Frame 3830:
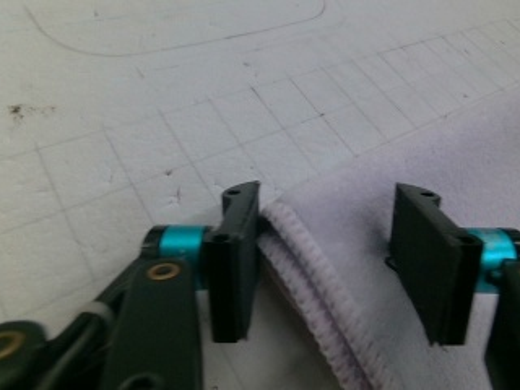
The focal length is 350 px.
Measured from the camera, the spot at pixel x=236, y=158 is 5.0 inches away.
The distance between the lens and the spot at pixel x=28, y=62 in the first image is 5.2 inches.
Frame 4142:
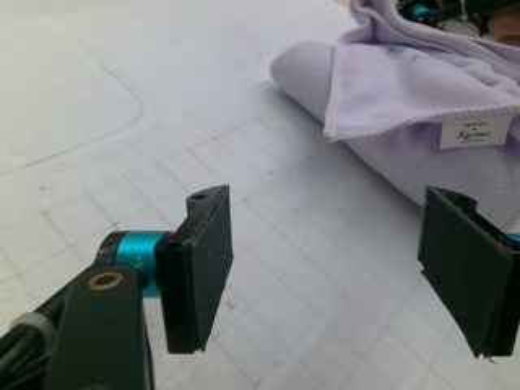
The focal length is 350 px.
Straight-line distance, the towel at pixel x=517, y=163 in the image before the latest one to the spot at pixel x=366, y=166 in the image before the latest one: 3.3 inches.
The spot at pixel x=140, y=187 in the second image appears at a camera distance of 7.4 inches.
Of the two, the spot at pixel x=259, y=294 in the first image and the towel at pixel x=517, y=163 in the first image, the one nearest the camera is the spot at pixel x=259, y=294 in the first image.
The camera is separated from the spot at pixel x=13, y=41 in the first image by 5.4 inches.
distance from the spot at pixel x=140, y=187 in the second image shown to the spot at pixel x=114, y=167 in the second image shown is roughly 0.8 inches
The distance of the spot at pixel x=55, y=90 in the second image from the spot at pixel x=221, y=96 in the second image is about 4.0 inches.
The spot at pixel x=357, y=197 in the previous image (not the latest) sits 4.3 inches from the camera.
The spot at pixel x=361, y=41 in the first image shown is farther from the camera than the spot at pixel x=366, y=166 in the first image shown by 2.3 inches.
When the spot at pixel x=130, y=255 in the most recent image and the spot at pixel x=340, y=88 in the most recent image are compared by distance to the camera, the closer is the spot at pixel x=130, y=255 in the most recent image.
